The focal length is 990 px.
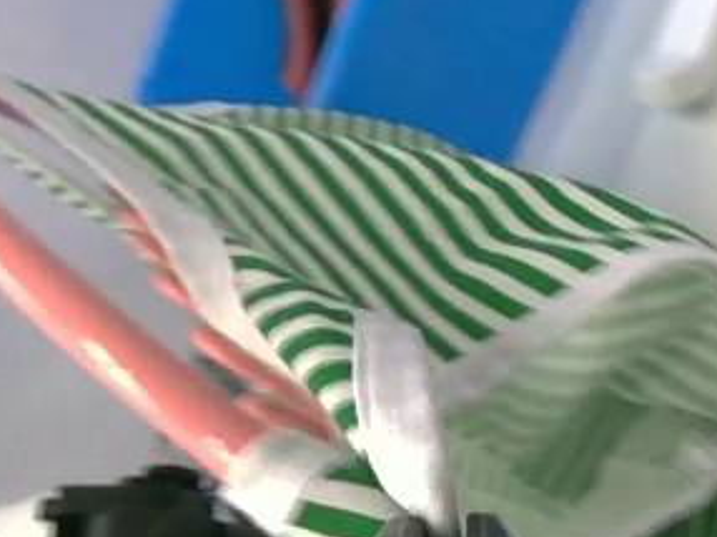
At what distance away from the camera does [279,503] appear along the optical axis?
0.503 feet

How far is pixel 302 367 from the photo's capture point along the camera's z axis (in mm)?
167

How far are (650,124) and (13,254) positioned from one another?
0.327m

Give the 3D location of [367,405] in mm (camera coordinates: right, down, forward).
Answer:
(1, 21, 148)

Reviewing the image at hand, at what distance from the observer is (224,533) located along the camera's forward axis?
0.527 m

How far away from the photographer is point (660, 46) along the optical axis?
16.60 inches

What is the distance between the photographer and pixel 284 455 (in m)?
0.157

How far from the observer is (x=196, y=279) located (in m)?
0.201

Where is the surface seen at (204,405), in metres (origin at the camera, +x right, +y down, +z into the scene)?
(-0.025, 0.023, 0.165)

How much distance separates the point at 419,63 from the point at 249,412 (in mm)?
328

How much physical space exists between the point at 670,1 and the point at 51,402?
0.570 m

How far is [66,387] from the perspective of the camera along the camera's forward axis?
2.644 ft

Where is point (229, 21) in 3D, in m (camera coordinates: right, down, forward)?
(-0.085, -0.163, 0.699)

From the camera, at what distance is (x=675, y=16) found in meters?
0.420

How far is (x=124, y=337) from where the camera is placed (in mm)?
174
